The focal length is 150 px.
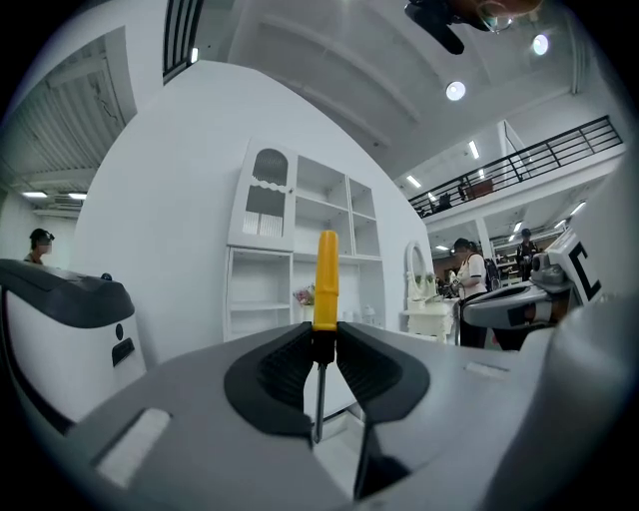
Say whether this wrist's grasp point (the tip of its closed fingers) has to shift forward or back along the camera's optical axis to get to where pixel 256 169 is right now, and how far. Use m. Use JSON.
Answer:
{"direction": "forward", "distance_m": 0.553}

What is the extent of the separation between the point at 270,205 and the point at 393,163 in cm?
541.6

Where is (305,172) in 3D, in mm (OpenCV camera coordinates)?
(-113, -568, 988)

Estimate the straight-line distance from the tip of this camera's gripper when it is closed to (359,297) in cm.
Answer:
114.1

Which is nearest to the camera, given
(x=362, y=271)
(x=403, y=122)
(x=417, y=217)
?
(x=362, y=271)

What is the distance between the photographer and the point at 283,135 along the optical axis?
3.567 ft

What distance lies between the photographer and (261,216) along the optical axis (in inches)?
25.10

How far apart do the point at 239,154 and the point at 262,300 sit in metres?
0.99

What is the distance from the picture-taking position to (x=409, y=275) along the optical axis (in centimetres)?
154.7

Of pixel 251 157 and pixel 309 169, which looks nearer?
pixel 251 157

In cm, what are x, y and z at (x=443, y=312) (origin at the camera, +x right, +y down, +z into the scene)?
(110.3, 54.5, 108.4)

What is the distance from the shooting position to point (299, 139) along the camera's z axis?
117.1cm

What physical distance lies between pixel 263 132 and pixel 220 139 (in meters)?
0.35

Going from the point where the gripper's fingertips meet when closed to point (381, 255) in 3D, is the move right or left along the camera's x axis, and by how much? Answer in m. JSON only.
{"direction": "right", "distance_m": 0.429}

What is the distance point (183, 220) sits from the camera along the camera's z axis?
64.5 cm

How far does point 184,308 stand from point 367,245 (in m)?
1.24

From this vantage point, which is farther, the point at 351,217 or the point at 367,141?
the point at 367,141

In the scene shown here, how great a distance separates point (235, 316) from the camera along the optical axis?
27.57 inches

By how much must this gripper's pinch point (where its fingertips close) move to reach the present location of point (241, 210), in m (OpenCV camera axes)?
(-0.352, -0.236, 0.483)

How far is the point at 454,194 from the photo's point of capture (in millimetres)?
3221

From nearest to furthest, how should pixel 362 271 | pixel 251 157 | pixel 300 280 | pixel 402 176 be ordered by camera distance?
1. pixel 251 157
2. pixel 300 280
3. pixel 362 271
4. pixel 402 176

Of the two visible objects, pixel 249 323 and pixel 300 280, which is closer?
pixel 249 323

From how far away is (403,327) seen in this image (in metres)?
1.40

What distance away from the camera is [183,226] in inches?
25.28

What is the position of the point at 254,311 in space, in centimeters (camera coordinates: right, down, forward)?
(-36.8, 32.8, 75.8)

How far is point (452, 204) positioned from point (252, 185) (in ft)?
16.40

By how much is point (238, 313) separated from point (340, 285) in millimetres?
709
